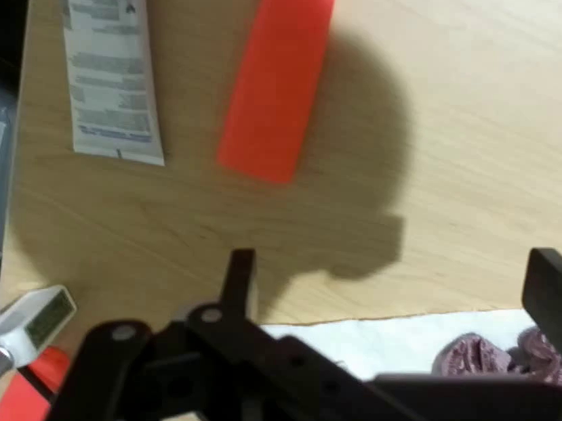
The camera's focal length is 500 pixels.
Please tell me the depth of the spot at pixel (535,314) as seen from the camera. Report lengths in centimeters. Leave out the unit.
15.2
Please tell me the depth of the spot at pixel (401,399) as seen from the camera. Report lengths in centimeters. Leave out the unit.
8.9
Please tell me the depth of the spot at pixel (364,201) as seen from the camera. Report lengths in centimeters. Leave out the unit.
28.5
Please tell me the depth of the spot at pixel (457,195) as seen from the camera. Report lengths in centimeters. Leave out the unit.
27.5
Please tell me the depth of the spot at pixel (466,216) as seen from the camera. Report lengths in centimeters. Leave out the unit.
27.9
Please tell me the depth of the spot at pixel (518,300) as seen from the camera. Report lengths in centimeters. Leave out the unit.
29.5
